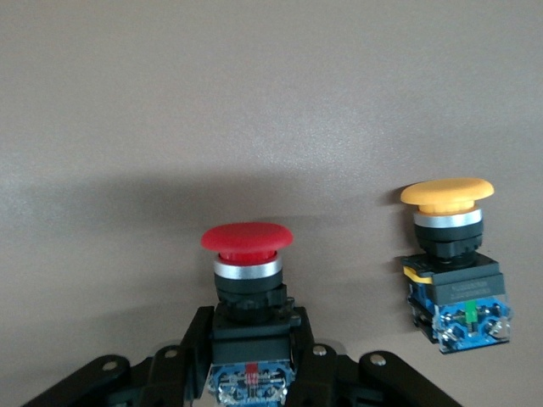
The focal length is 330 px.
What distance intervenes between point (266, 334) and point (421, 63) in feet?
0.495

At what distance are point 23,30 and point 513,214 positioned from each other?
10.47 inches

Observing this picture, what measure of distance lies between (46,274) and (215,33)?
5.91 inches

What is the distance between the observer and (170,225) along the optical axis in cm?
16.8

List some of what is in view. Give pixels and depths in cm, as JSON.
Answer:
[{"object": "orange-yellow cap", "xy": [446, 192], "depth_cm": 14.5}]

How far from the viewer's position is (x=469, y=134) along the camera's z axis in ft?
0.558

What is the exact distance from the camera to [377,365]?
10.5 cm

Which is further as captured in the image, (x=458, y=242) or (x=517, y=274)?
(x=517, y=274)

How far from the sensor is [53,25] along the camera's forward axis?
15.8 centimetres

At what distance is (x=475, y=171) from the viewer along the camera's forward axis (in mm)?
172

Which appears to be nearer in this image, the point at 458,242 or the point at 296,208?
the point at 458,242

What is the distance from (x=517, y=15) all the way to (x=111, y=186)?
8.79 inches

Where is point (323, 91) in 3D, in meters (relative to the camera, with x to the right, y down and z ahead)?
(0.025, -0.057, 0.165)

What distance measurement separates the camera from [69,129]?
162 mm

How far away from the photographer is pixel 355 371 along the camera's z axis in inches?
4.37

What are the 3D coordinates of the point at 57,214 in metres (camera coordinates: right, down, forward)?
(-0.110, 0.005, 0.166)

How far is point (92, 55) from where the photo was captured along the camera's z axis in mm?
159
